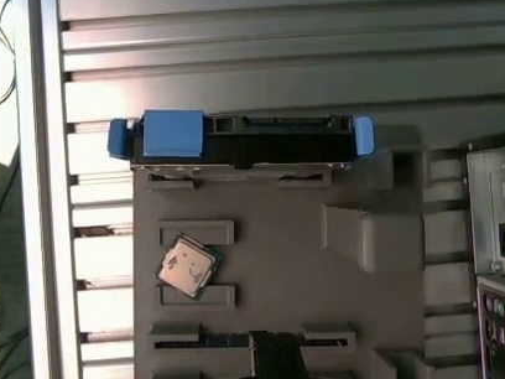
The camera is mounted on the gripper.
Operator: Would a robot that picked up the disk at pixel 240,140 and carried it to the grey holder at pixel 263,224 need to move it farther from the camera or closer to the camera?
Robot: farther
Operator: Reply with right or left: which side of the small square processor chip at pixel 186,268 is the grey holder at pixel 263,224 on in the image?
Robot: right
Operator: Is the small square processor chip at pixel 186,268 a place that the disk at pixel 240,140 reaches by moving closer to the camera or farther from the camera?
Robot: farther
Operator: Is the width of the small square processor chip at pixel 186,268 shorter than 8 cm? Write 1 for yes and 0 for no.
Robot: 1
